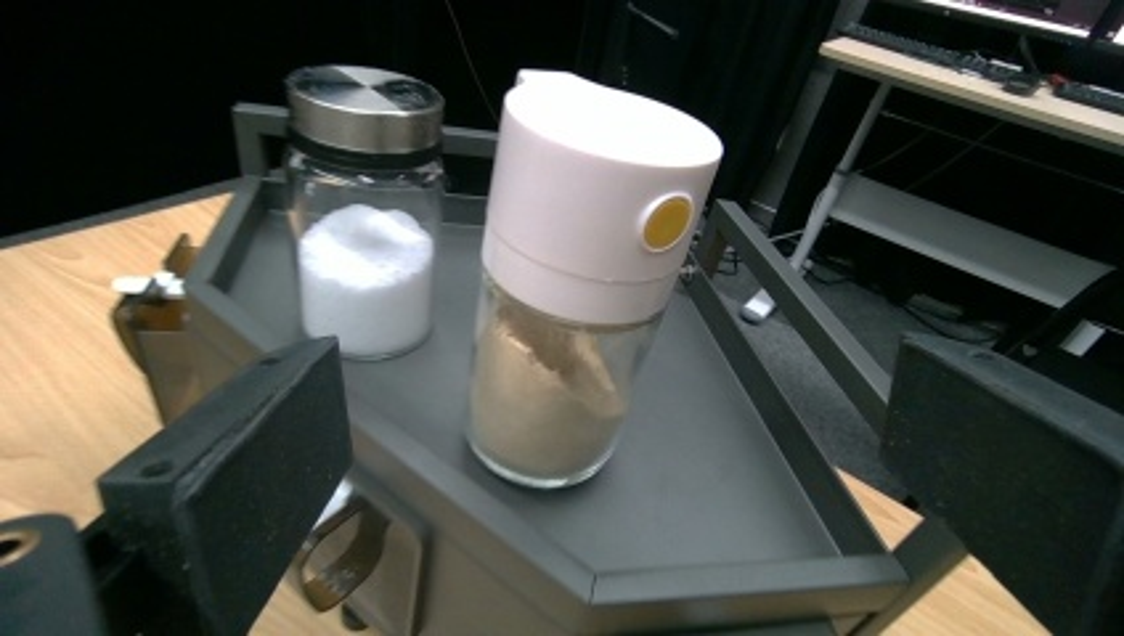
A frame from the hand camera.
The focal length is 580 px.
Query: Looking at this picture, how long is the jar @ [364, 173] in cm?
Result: 10.2
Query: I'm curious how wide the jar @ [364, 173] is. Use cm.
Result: 5.1
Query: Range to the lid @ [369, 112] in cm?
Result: 17.3
